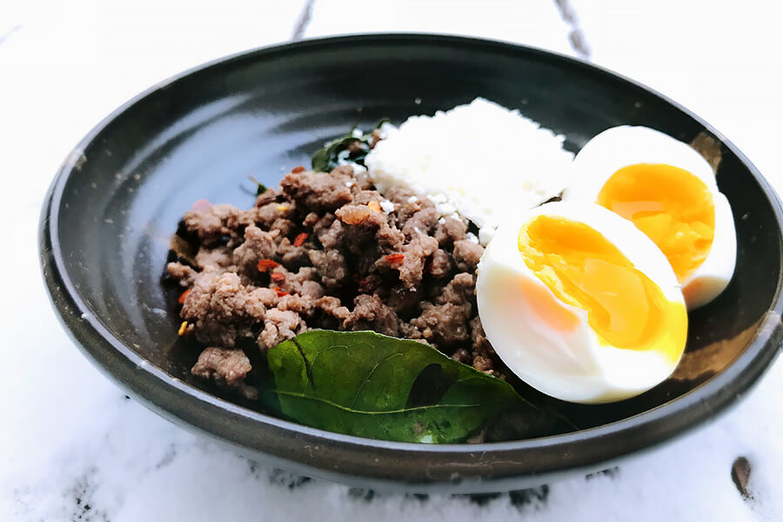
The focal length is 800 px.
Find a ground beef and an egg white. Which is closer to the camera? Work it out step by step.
Ground beef: at (328, 271), depth ≈ 21.8 cm
Egg white: at (578, 345), depth ≈ 18.2 cm
Compare the depths: 18.2 < 21.8
Answer: egg white
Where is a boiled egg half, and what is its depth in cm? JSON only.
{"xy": [580, 303], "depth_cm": 18.7}
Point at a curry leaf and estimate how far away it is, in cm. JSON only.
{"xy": [382, 387], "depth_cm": 19.0}
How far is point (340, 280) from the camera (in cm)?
21.8
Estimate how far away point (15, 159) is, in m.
0.31
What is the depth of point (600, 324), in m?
0.19
